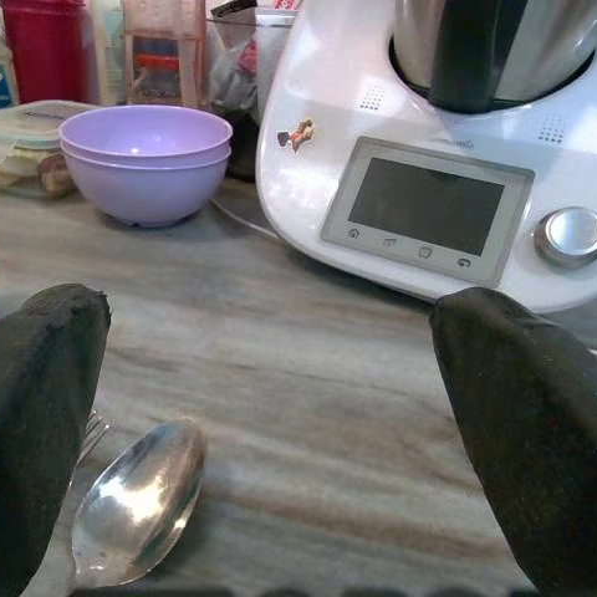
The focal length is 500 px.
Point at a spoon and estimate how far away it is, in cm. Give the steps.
Position in the image: (137, 505)
Endpoints: (103, 474), (176, 542)
Span in the image = √((176 - 103)² + (542 - 474)²) = 100 px
Actual span ≈ 3.7 cm
Depth = focal length · actual span / span in the image = 500 · 3.7 / 100 = 18.5 cm
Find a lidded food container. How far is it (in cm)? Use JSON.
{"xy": [21, 146], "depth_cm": 42.7}
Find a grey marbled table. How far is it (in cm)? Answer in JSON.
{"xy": [320, 362], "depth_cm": 28.8}
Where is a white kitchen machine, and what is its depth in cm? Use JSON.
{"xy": [443, 162], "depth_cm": 34.0}
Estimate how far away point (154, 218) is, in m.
0.41
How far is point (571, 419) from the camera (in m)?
0.06
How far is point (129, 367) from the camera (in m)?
0.27
